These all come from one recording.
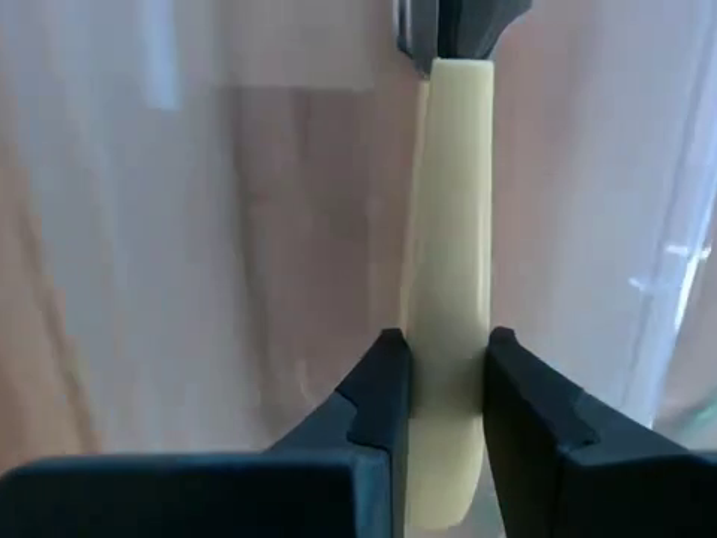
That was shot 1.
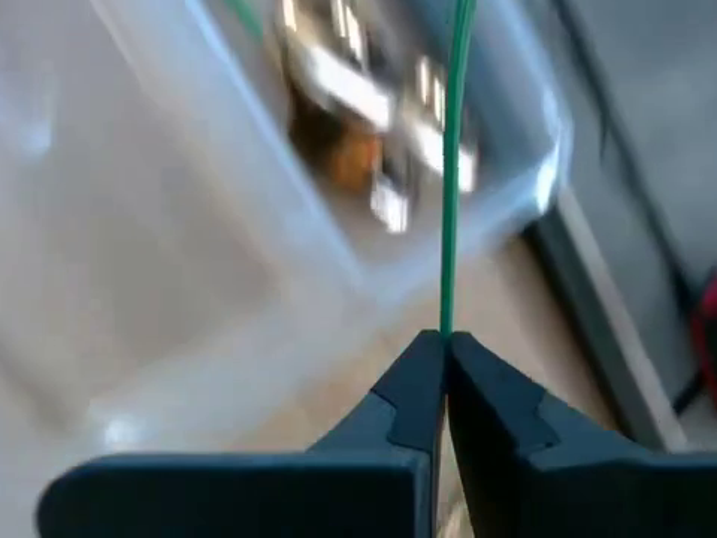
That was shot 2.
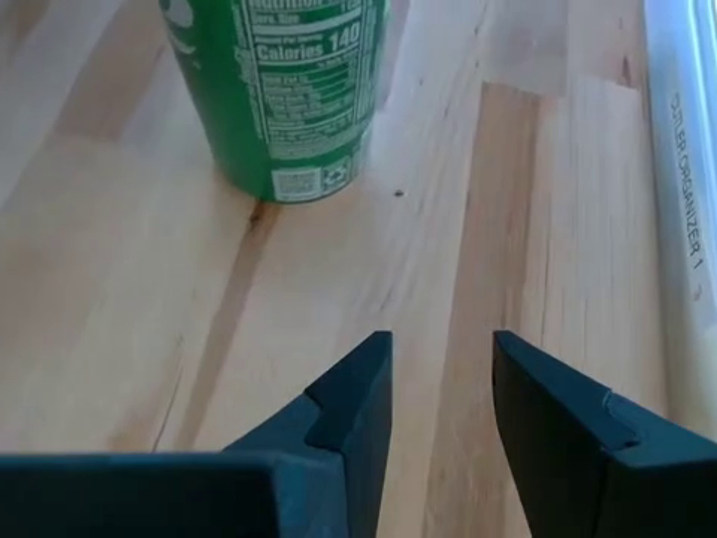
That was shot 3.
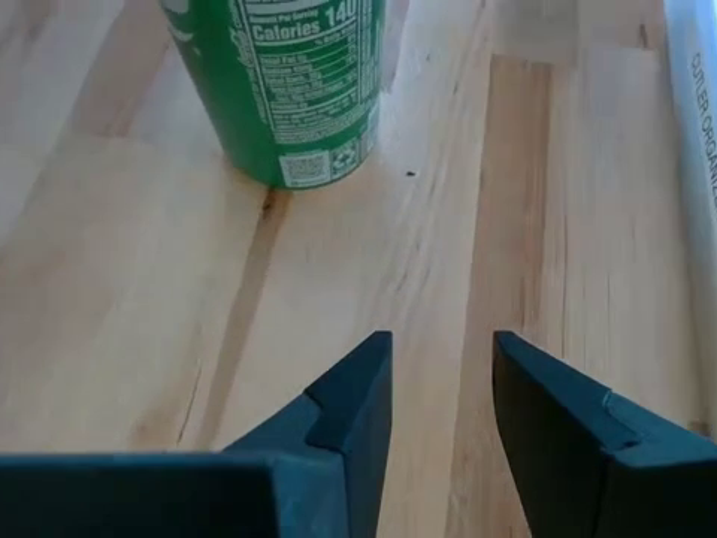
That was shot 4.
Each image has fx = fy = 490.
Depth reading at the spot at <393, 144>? 21.0 centimeters
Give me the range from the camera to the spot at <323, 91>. 14.4 centimeters
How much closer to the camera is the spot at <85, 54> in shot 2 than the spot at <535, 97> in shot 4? 3.8 centimeters
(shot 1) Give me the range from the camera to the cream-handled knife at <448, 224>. 9.5 centimeters
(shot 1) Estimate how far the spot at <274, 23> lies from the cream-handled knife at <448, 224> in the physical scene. 6.5 centimeters
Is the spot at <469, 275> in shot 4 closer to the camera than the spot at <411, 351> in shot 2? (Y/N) N
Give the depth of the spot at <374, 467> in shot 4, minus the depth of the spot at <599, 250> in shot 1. -7.2 centimeters
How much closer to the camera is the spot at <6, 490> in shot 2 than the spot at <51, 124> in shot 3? 3.1 centimeters
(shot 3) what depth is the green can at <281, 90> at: 13.5 centimeters
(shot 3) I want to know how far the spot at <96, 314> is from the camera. 18.2 centimeters
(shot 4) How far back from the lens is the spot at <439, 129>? 21.4 centimeters
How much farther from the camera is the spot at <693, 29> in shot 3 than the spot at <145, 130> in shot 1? 7.2 centimeters
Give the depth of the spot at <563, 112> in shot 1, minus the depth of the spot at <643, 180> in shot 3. -9.1 centimeters
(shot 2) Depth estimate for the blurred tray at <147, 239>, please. 19.1 centimeters
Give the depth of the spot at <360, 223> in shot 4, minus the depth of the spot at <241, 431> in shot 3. 2.7 centimeters
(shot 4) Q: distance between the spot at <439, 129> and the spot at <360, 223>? 5.9 centimeters
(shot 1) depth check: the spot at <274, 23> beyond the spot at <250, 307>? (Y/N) N
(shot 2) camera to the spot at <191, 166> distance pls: 19.5 centimeters
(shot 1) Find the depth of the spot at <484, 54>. 10.2 centimeters
